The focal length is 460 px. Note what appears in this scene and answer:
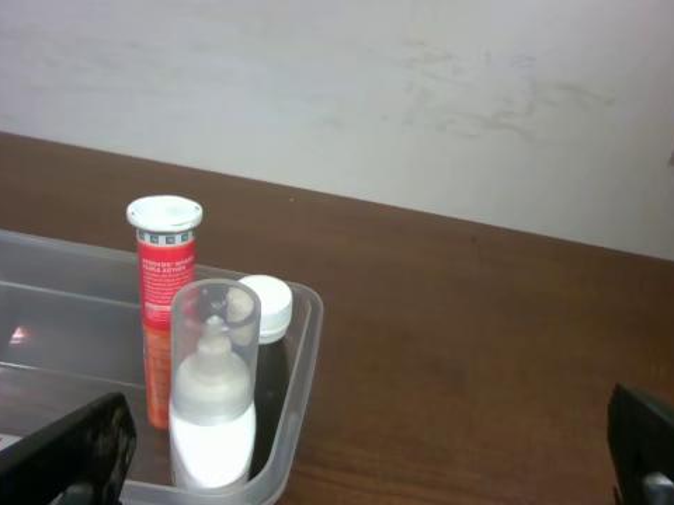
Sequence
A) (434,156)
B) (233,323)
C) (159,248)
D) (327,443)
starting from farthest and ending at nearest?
(434,156) > (327,443) > (159,248) > (233,323)

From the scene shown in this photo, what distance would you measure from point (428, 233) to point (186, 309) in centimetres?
44.4

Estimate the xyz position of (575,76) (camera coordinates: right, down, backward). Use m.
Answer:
(0.280, -0.207, -0.522)

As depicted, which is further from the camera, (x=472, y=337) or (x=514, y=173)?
(x=514, y=173)

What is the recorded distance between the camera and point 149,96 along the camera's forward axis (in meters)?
0.60

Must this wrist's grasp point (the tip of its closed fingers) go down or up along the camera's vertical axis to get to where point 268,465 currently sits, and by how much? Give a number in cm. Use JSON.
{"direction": "down", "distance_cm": 3.9}

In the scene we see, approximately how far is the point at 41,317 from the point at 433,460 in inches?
10.06

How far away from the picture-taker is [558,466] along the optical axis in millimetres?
293

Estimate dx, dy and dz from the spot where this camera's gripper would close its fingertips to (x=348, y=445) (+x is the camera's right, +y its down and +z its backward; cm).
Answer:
(0.5, 8.7, -19.2)

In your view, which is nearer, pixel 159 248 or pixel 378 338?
pixel 159 248

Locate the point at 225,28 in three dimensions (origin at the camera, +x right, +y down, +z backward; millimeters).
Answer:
(-134, -270, -551)

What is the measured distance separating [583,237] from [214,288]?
0.59m

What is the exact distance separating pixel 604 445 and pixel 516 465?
234mm

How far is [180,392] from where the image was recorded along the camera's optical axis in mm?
161

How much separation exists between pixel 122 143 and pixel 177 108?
0.10 metres

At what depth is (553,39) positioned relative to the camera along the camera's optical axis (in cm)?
50.7

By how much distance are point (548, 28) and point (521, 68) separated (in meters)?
0.05

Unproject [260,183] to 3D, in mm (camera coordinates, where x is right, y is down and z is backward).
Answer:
(-104, -95, -626)

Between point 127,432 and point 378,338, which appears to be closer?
point 127,432

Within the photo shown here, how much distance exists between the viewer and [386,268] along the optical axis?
0.48 meters

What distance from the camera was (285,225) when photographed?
53.1cm

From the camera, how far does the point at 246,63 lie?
56.7 cm

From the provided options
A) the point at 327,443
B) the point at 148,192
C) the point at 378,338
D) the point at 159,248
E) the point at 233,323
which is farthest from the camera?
the point at 148,192

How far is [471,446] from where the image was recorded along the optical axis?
298mm

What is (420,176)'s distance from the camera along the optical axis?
605 mm

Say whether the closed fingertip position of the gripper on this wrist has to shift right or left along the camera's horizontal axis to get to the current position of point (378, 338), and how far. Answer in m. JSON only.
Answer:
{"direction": "right", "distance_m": 0.032}

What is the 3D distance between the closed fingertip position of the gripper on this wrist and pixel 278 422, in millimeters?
104
